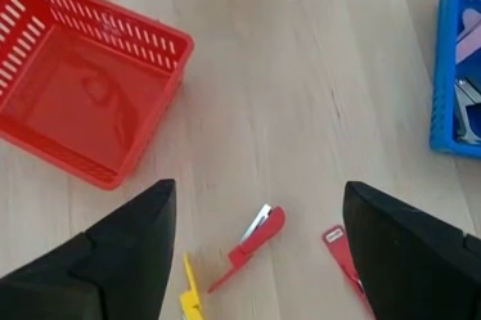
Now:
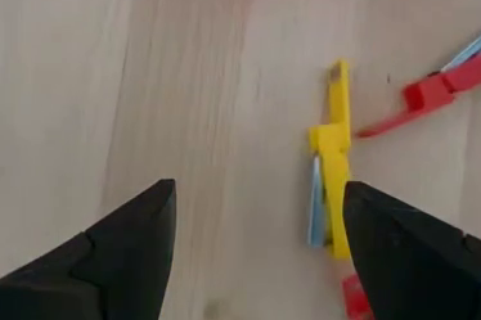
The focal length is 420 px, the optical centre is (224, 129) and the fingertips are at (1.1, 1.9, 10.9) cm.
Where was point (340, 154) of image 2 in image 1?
[194, 309]
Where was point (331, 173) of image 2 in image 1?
out of view
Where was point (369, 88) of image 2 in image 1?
[211, 258]
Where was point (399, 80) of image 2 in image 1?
[225, 249]
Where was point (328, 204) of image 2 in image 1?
out of view
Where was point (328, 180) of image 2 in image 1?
out of view
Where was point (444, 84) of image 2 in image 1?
[245, 248]
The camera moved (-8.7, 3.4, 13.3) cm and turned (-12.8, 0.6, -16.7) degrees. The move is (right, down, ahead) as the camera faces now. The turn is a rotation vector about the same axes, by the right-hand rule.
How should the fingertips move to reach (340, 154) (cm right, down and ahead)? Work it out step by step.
Same point in image 1: (194, 309)
Lens distortion: small
Without the rotation = (194, 309) rotated by (12.8, -0.6, 16.7) degrees = (157, 192)
Shift in x = 157 - 340 = -183 px
Pixels from centre = 157 - 224 = -67 px
Depth = (focal length × move right - pixels from centre × move ahead) / shift = (420 × (-8.7) - (-67) × 13.3) / (-183) = (-3654 - (-891.1)) / (-183) = -2762.9 / (-183) = 15.1 cm
Right of the camera = (x - centre x) × depth / focal length = (340 - 224) × 15.1 / 420 = 4.2 cm
Down from the camera = (y - centre y) × depth / focal length = (154 - 129) × 15.1 / 420 = 0.9 cm
From the fingertips = (right, down, depth) - fingertips = (4.2, 0.9, 15.1) - (1.1, 1.9, 10.9) = (3.1, -1.0, 4.2) cm
Would closing now pinch that exact spot? no
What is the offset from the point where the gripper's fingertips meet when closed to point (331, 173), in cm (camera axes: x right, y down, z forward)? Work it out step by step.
Same point in image 1: out of view, so can't triangulate
Depth ≈ 15.6 cm
Right of the camera = (x - centre x) × depth / focal length = (331 - 224) × 15.6 / 420 = 4.0 cm
Down from the camera = (y - centre y) × depth / focal length = (173 - 129) × 15.6 / 420 = 1.6 cm
From the fingertips = (right, down, depth) - fingertips = (4.0, 1.6, 15.6) - (1.1, 1.9, 10.9) = (2.9, -0.3, 4.7) cm
Would closing now pinch that exact spot? no
